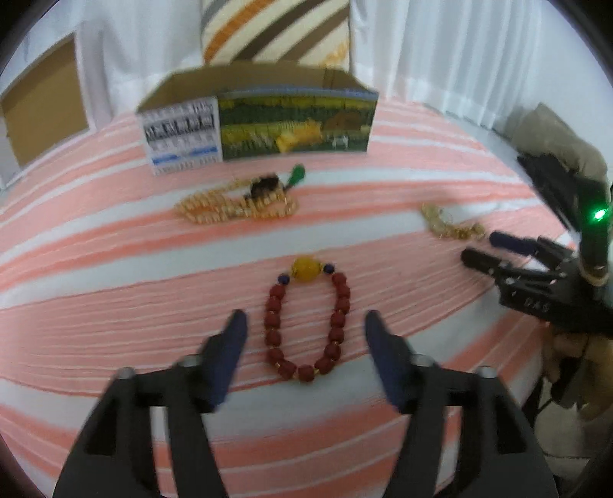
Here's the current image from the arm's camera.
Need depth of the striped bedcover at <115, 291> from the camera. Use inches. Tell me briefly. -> Along the camera's viewing axis, the striped bedcover at <115, 291> is 5.2 inches out.
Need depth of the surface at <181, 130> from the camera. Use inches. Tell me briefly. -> Along the camera's viewing axis, the surface at <181, 130> is 7.6 inches out.
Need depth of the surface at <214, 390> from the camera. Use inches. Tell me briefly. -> Along the camera's viewing axis, the surface at <214, 390> is 2.6 inches out.
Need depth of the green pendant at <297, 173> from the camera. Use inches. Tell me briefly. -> Along the camera's viewing axis, the green pendant at <297, 173> is 9.1 inches out.
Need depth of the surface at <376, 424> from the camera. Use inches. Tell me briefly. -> Along the camera's viewing axis, the surface at <376, 424> is 3.9 inches out.
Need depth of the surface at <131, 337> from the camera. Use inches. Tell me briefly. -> Along the camera's viewing axis, the surface at <131, 337> is 4.5 inches out.
